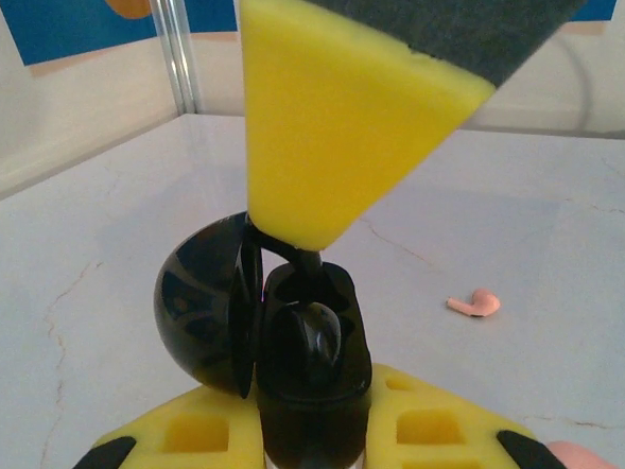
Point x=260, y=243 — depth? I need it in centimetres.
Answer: 8.4 cm
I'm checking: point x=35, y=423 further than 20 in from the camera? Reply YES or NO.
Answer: NO
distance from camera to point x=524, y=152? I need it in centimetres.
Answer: 48.9 cm
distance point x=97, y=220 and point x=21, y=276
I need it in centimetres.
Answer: 9.5 cm
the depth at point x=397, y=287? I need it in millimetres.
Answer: 301 mm
